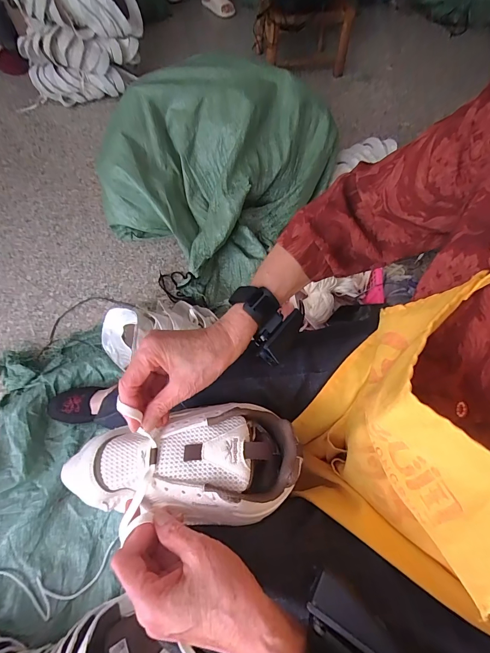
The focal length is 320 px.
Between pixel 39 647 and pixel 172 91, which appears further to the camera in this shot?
pixel 172 91

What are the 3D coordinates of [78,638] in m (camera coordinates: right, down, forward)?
(-0.270, 0.504, 0.524)

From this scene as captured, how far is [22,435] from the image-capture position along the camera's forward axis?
2.251 ft

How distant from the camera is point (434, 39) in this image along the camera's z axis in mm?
1176

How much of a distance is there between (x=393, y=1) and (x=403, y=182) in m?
1.461

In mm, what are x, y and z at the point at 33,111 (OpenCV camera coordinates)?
(-715, -723, 1052)

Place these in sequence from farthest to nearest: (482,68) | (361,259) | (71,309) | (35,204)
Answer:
(482,68), (35,204), (71,309), (361,259)

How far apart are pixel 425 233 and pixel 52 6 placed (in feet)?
3.586

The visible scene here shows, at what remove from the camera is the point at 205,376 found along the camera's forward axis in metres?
0.326

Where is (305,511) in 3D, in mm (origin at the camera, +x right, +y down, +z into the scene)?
(62, 193, 341)

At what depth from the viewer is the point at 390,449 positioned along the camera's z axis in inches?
11.67

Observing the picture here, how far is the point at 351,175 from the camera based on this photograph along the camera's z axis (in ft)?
1.175

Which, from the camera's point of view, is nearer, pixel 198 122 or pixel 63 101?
pixel 198 122

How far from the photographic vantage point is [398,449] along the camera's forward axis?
0.943 feet

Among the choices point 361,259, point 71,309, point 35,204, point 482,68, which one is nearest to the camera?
point 361,259

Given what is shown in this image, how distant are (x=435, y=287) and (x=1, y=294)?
1.026 m

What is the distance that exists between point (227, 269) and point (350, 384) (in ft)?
1.939

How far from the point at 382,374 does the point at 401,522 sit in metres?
0.135

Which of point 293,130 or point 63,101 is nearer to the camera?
point 293,130

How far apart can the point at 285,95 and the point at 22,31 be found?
0.805 m

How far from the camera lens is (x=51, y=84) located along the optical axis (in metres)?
1.009

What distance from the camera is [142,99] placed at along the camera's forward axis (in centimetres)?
72.4

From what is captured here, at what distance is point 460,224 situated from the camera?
0.839ft
